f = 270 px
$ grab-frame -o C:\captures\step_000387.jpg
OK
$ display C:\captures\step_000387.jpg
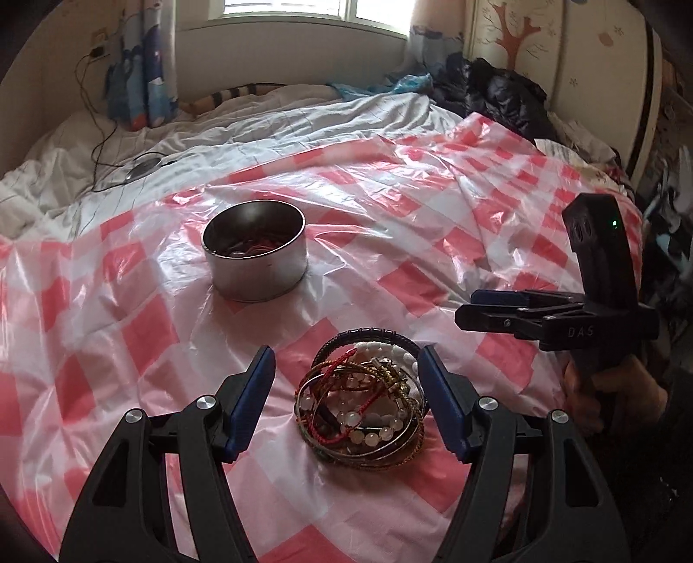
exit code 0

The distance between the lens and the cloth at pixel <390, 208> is 338mm.
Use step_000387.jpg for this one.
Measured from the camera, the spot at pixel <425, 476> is 123mm away.
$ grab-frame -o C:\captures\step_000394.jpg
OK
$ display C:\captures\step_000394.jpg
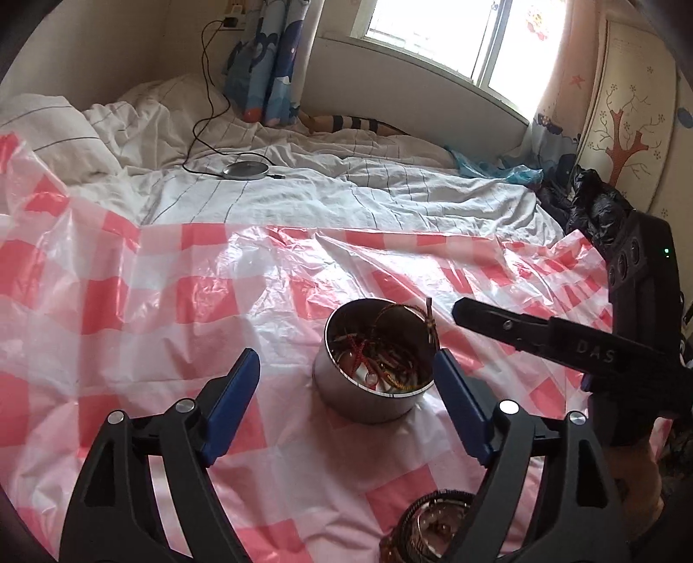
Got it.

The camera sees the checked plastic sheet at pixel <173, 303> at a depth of 202mm.
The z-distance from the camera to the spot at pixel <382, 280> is 322mm.
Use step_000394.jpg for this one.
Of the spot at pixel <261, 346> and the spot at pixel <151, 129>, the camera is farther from the spot at pixel <151, 129>.
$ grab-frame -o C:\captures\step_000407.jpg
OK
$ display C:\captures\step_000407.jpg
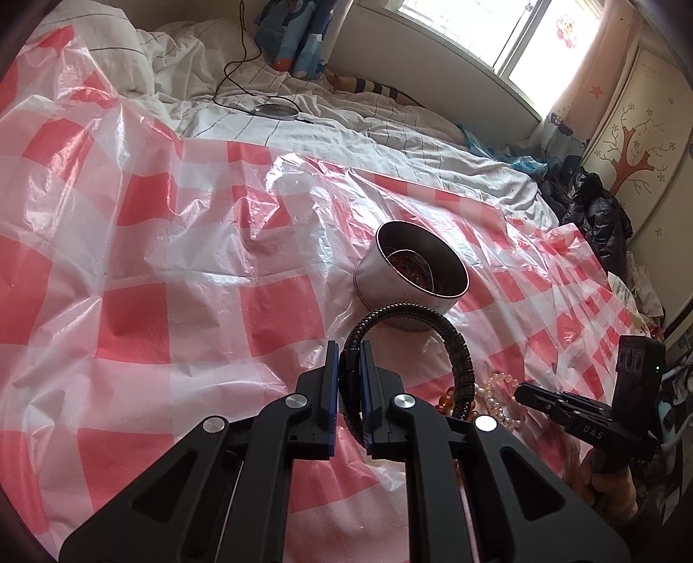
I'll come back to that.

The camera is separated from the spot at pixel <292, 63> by 607mm.
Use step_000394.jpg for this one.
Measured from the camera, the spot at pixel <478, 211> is 662mm away.
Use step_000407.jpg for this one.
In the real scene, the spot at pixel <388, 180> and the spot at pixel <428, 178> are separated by 158mm, point to point.
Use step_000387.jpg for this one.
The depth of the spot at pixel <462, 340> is 196mm.
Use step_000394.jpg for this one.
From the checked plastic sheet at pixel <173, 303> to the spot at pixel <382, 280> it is 232mm.
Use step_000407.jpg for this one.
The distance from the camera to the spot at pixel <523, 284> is 355mm.
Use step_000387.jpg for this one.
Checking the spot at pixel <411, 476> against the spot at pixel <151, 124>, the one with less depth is the spot at pixel <411, 476>.
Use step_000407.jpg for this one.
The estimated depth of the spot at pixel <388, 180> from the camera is 400mm.
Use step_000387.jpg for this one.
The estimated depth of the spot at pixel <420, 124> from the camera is 778mm.
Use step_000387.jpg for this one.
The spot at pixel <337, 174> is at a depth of 407mm.
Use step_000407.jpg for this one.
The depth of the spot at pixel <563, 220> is 774mm.
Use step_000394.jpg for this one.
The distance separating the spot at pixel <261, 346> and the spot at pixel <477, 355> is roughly 215mm.
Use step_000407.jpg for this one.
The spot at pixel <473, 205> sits 450mm from the camera.
